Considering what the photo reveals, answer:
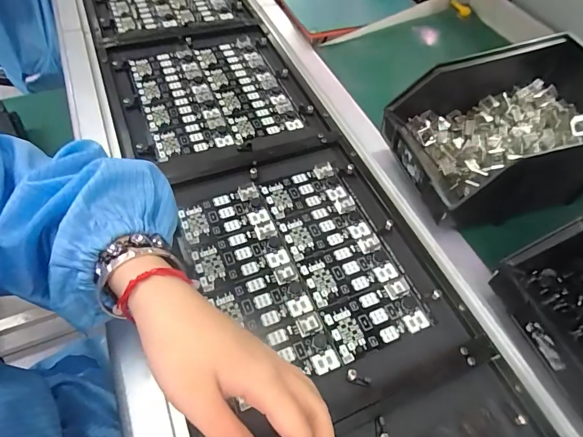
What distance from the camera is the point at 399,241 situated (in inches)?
16.65

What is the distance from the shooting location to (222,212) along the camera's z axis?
0.427m

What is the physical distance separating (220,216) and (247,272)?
77 millimetres

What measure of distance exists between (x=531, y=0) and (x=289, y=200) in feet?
2.307

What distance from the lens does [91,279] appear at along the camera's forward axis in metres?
0.246

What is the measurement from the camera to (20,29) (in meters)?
0.890

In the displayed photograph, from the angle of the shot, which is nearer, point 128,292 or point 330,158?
point 128,292

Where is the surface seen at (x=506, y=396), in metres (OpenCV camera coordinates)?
(0.188, 0.156, 0.328)

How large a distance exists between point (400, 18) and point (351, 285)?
0.543 m

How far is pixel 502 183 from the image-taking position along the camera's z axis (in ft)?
1.148

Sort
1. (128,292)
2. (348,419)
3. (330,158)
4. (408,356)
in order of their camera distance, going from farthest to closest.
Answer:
1. (330,158)
2. (408,356)
3. (348,419)
4. (128,292)

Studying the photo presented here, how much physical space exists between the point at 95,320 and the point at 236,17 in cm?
60.0

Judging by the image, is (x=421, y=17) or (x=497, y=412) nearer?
(x=497, y=412)

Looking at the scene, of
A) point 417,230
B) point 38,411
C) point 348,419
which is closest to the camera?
point 38,411

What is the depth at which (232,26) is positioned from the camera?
2.158ft

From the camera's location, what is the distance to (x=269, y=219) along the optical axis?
16.72 inches

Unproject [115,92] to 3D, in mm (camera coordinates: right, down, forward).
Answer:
(-244, -175, 520)

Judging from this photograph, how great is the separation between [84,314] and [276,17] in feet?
2.013

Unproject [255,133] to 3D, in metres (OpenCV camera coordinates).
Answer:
(-0.049, -0.116, 0.510)

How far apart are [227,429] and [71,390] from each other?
0.296 meters

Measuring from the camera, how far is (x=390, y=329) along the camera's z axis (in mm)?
362

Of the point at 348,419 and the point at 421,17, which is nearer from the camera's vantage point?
the point at 348,419

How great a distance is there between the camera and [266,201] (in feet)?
1.447
